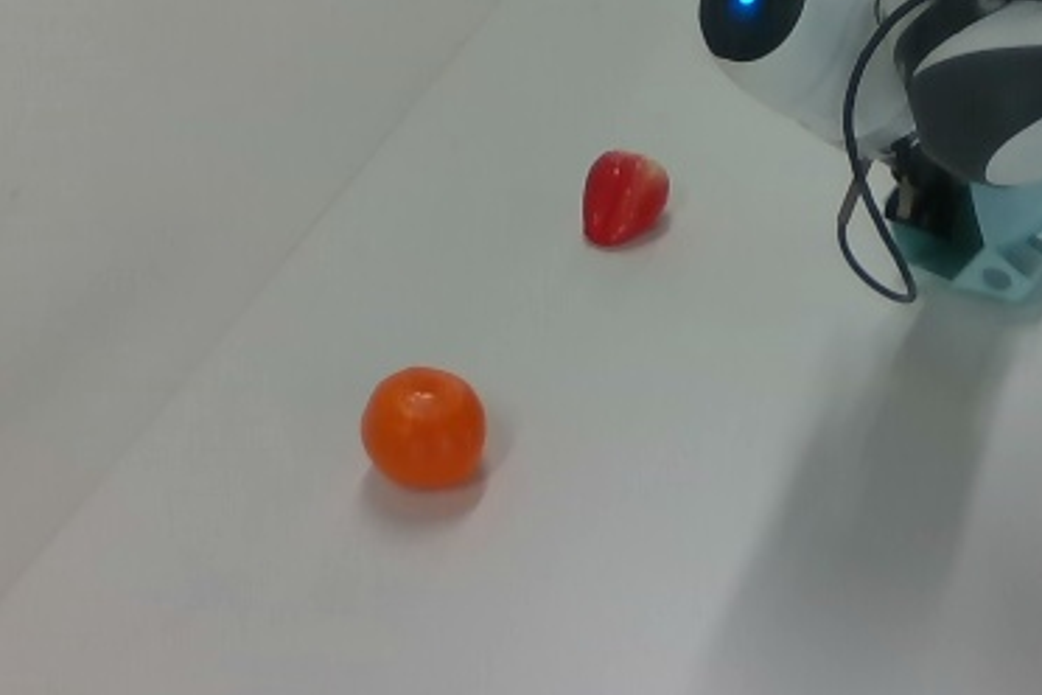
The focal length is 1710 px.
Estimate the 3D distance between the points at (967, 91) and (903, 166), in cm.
22.0
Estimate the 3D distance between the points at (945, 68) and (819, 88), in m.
0.08
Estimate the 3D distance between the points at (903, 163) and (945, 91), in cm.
20.2
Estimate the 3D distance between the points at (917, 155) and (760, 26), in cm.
20.6
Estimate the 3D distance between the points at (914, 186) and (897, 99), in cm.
14.0
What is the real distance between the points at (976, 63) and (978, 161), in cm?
4.9
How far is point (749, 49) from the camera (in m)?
0.86
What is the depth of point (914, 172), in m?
1.06
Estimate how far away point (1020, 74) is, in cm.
80.8
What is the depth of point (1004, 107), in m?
0.81
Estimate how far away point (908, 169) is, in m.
1.04
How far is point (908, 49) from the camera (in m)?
0.86
